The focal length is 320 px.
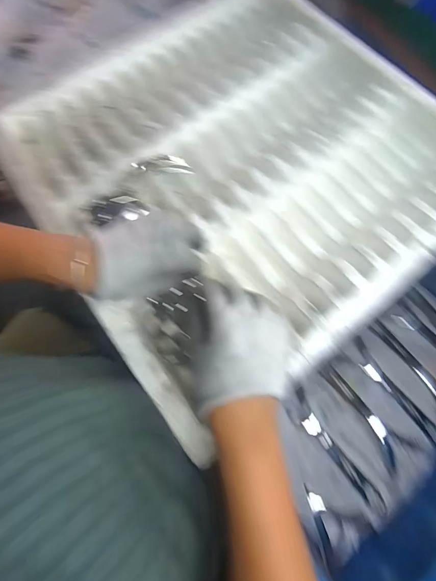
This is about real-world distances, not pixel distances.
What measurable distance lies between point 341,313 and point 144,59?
50.8cm

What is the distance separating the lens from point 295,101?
453 mm

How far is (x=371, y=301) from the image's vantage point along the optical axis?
359mm

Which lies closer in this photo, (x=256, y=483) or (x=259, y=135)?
(x=256, y=483)

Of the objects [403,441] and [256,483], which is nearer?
[256,483]

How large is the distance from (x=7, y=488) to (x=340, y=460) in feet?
1.71

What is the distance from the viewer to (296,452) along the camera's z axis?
576 millimetres

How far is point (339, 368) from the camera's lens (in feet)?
1.96

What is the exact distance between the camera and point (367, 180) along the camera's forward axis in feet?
1.36

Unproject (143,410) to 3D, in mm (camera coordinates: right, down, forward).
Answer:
(-70, 107, 330)

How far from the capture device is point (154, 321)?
38.9 cm

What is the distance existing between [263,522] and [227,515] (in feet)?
0.09

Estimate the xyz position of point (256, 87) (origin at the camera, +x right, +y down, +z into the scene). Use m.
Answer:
(0.062, -0.325, 0.447)

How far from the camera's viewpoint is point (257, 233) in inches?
15.96

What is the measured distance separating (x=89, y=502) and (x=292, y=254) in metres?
0.31

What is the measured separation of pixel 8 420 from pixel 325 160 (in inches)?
16.94

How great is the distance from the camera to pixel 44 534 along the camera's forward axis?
7.35 inches

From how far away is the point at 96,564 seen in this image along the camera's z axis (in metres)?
0.19

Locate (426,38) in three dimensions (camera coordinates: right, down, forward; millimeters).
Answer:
(638, -774, 822)

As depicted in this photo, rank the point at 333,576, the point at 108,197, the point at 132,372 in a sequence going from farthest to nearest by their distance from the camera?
the point at 333,576
the point at 108,197
the point at 132,372

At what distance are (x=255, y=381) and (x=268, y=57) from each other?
48.5cm

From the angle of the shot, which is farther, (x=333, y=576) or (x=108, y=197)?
(x=333, y=576)

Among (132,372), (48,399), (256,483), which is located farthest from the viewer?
(132,372)
